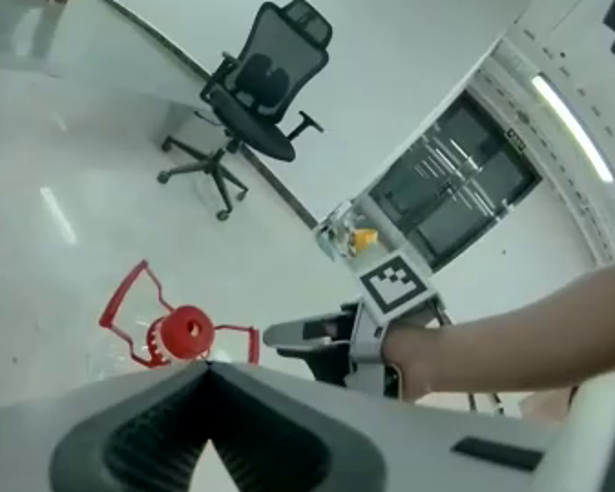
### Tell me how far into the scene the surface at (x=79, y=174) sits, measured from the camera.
I'd estimate 84.2 cm.

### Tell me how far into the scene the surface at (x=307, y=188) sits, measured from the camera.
I'd estimate 240.6 cm.

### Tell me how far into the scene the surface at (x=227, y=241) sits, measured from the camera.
I'd estimate 137.4 cm.

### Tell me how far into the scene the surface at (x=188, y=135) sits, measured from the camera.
I'd estimate 166.0 cm.

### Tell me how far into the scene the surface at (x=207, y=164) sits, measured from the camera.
I'd estimate 142.4 cm.

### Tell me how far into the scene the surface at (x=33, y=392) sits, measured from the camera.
I'd estimate 38.9 cm.

